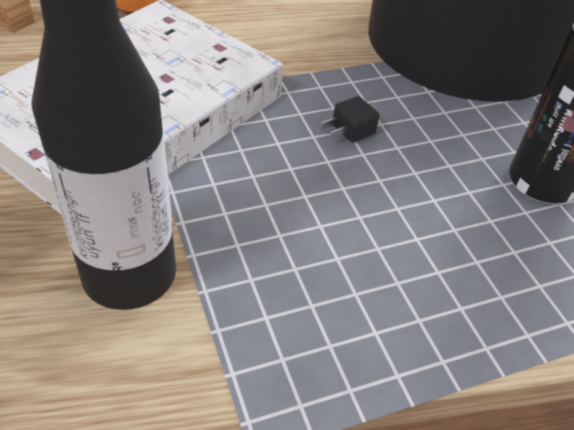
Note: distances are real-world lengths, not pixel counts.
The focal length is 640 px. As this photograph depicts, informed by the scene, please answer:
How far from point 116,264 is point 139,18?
28.0 centimetres

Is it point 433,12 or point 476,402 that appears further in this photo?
point 433,12

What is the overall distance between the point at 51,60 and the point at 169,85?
21.7 centimetres

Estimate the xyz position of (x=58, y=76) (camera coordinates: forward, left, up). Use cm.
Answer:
(27.6, 9.9, 6.0)

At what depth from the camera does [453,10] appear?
1.661 ft

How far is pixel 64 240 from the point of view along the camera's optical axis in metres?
0.42

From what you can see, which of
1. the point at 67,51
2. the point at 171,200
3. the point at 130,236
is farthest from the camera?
the point at 171,200

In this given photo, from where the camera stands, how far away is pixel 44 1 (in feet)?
0.85

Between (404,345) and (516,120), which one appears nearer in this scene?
(404,345)

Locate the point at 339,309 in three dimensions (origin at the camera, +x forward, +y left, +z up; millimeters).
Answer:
(399, -33, -59)

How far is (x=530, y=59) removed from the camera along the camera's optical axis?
530mm

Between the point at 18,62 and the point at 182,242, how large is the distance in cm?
25.4

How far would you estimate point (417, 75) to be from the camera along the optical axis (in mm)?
564

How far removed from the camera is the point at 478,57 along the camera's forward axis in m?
0.53

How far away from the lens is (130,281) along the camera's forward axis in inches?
14.53

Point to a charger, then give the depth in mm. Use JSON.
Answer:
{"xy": [353, 120], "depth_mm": 493}

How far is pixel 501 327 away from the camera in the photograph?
398 mm

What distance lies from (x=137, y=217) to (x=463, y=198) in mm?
253
